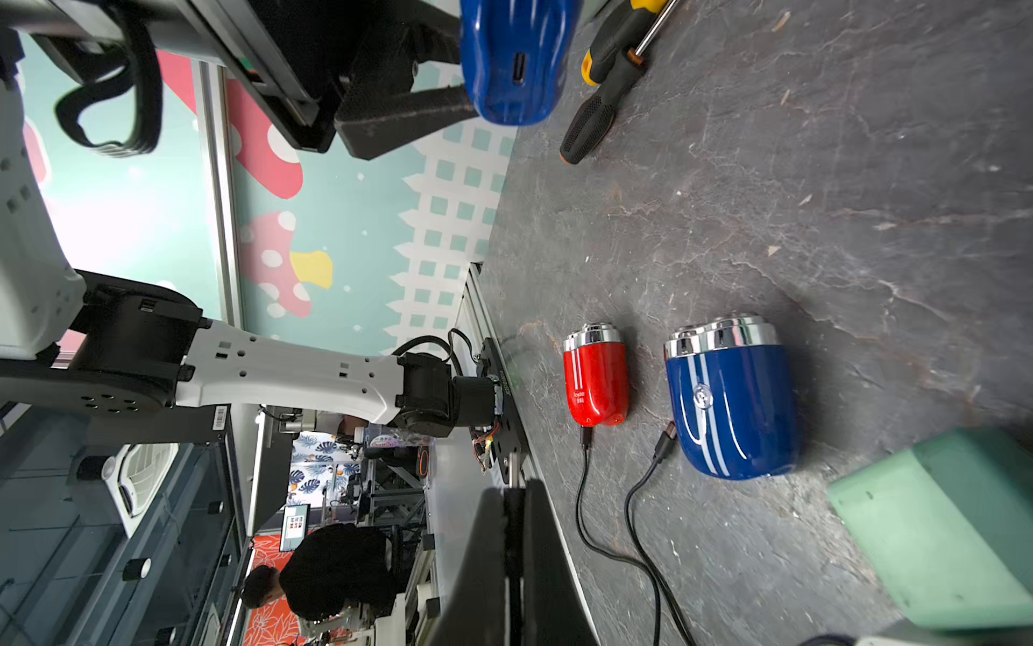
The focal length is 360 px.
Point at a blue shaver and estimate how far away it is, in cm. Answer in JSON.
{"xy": [729, 380], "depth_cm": 16.4}
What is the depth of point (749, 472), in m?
0.160
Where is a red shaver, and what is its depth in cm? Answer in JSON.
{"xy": [593, 348], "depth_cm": 26.6}
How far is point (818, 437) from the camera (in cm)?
15.7
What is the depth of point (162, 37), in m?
0.120
